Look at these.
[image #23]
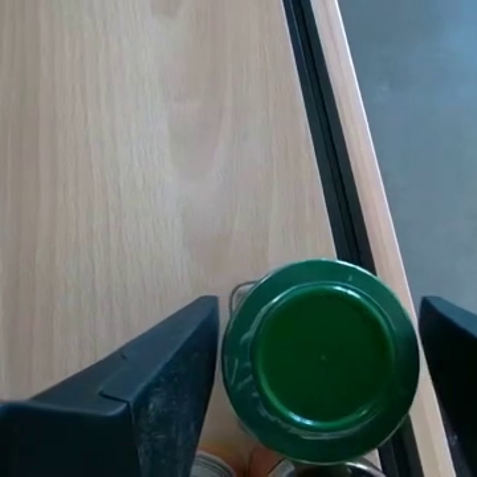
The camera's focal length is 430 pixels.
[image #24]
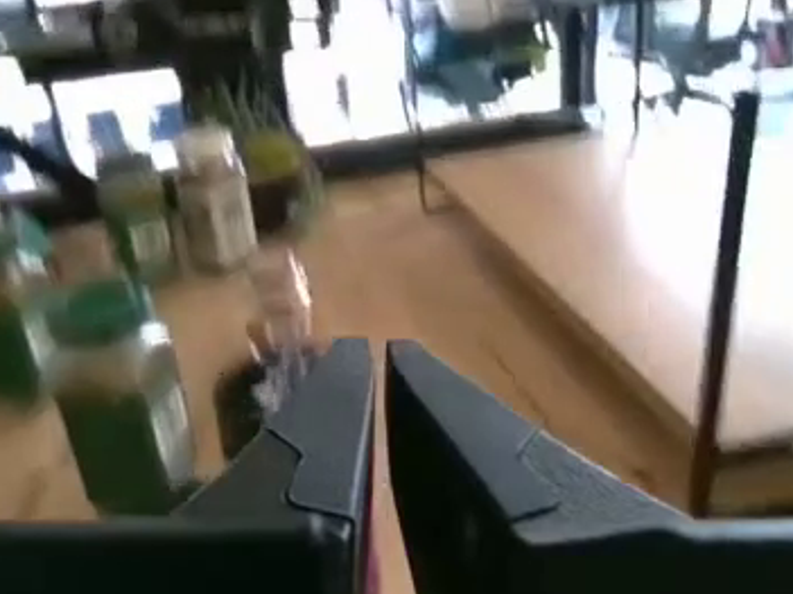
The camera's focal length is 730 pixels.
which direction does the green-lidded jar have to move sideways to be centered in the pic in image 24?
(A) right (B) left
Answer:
(A) right
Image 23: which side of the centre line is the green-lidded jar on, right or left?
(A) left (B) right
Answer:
(B) right
